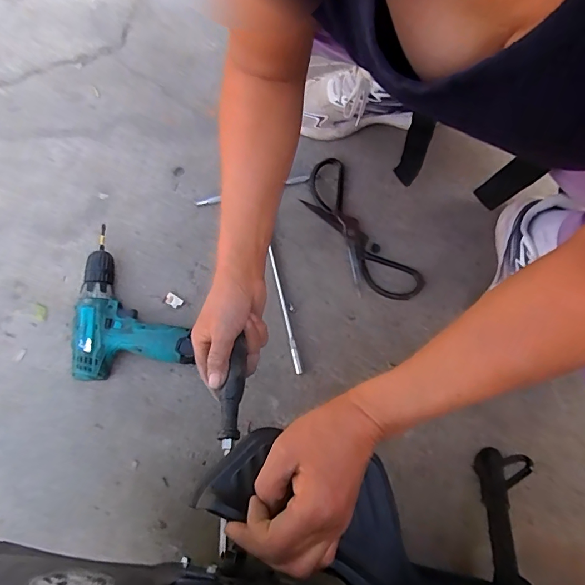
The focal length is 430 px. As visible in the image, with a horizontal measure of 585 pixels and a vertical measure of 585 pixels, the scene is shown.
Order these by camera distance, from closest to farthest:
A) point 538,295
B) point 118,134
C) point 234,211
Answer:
point 538,295
point 234,211
point 118,134

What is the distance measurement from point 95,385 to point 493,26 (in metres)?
0.61

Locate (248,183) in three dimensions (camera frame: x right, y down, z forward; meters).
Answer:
(-0.045, -0.113, 0.440)

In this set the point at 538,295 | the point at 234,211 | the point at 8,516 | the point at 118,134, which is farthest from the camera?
the point at 118,134

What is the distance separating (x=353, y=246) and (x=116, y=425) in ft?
1.39

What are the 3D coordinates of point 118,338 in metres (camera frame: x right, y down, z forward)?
(-0.239, 0.064, 0.583)

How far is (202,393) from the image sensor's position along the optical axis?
61.0 centimetres

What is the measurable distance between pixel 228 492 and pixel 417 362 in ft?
0.62

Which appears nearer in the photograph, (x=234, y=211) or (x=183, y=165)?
(x=234, y=211)

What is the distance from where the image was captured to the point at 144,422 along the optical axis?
0.60 m

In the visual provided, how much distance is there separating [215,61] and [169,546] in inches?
29.27

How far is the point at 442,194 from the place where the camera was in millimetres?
655

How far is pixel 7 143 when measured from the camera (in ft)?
2.20

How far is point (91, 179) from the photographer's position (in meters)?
0.68

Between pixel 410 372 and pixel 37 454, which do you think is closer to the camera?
pixel 410 372

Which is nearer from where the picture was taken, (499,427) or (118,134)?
(499,427)

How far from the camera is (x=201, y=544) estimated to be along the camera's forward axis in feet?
1.83

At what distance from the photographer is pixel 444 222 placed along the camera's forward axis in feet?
2.10

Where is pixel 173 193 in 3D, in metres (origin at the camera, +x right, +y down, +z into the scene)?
(-0.186, -0.154, 0.662)

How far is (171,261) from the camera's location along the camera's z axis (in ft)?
2.11

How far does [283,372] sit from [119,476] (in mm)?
262

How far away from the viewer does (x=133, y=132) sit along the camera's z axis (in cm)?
69.7

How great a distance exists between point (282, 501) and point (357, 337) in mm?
331
